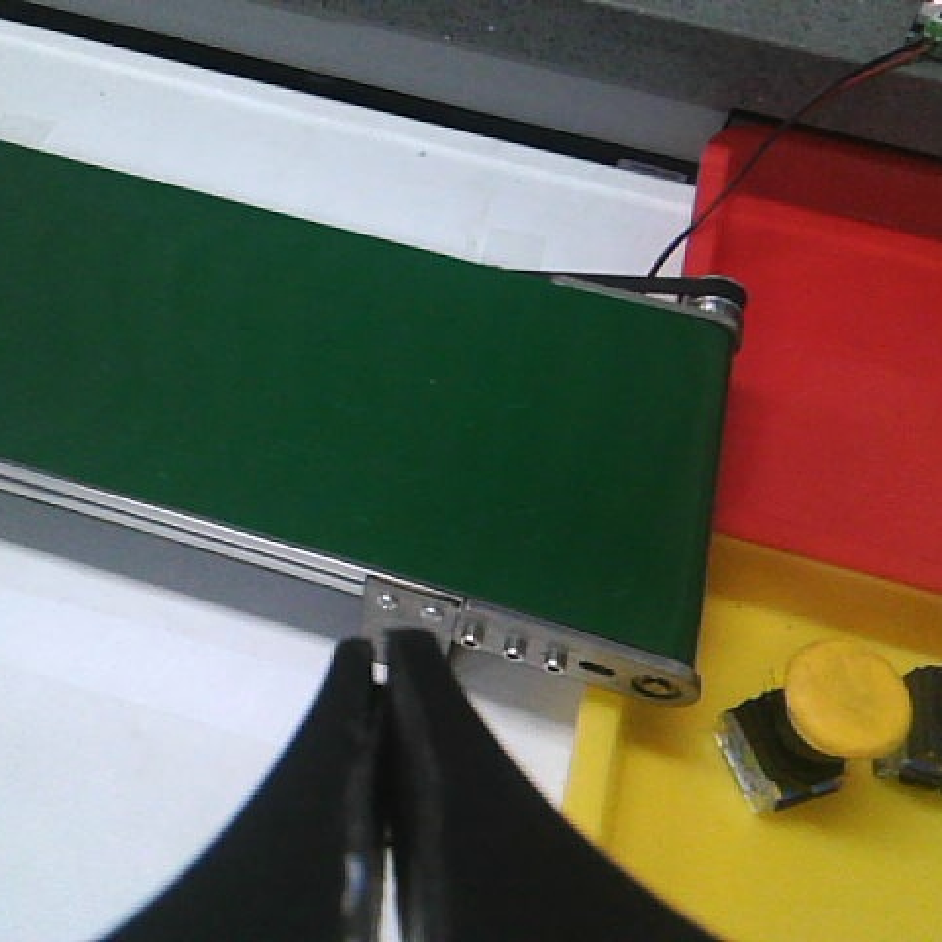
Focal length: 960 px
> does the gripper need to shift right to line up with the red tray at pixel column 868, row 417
yes
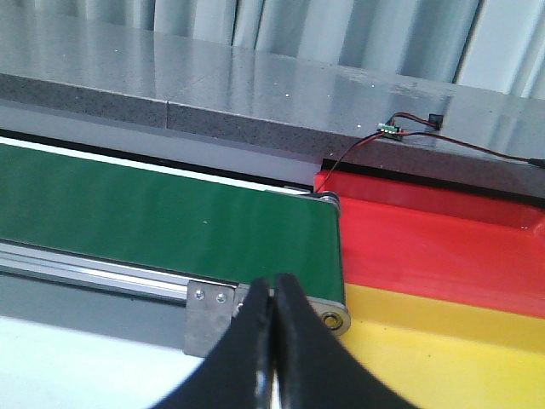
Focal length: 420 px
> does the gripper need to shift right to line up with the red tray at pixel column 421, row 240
yes
